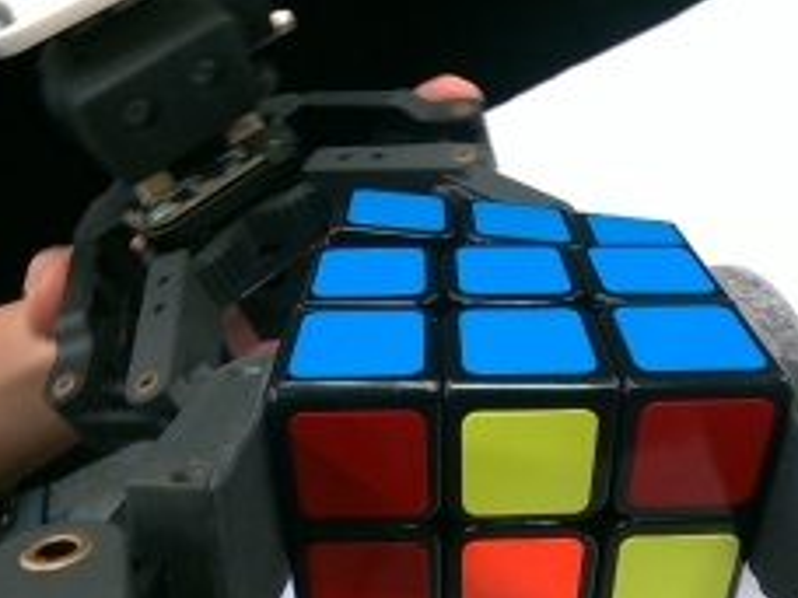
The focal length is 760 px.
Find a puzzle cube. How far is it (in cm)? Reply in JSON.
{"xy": [523, 463], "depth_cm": 8.1}
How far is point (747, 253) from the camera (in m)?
0.323
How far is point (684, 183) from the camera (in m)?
0.385
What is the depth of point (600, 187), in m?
0.415
